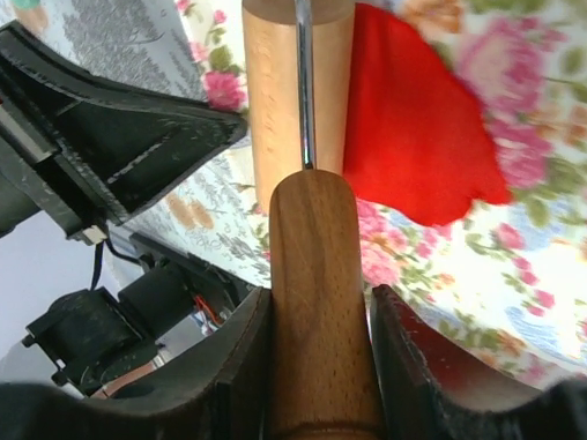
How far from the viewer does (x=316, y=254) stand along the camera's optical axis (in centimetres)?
12.9

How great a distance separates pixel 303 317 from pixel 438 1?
0.116m

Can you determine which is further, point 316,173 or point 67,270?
point 67,270

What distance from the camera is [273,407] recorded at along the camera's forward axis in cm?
10.8

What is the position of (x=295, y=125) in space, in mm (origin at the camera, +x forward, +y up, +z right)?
(188, 35, 1)

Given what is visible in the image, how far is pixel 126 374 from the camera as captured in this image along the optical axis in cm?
48.1

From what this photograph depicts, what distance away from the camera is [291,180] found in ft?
0.480

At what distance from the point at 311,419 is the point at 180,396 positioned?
4.0 cm

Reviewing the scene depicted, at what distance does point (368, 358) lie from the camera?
0.113 m

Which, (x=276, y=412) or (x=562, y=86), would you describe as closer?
(x=276, y=412)

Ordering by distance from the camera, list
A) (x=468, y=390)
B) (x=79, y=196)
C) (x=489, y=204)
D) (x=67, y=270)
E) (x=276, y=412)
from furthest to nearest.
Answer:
(x=67, y=270)
(x=79, y=196)
(x=489, y=204)
(x=276, y=412)
(x=468, y=390)

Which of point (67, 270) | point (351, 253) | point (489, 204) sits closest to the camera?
point (351, 253)

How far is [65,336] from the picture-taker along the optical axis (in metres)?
0.449

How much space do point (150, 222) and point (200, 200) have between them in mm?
146

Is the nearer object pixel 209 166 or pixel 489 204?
pixel 489 204

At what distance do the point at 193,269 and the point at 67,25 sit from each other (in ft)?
0.761

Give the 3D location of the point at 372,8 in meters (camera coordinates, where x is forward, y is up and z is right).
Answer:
(0.183, 0.078, 0.029)

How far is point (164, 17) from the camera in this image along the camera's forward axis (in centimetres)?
29.7

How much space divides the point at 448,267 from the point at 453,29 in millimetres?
112

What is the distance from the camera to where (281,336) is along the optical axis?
118 mm

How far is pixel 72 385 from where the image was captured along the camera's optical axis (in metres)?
0.439

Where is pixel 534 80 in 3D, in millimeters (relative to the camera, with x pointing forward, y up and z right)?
(155, 45, 77)

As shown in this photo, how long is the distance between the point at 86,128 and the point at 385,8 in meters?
0.154
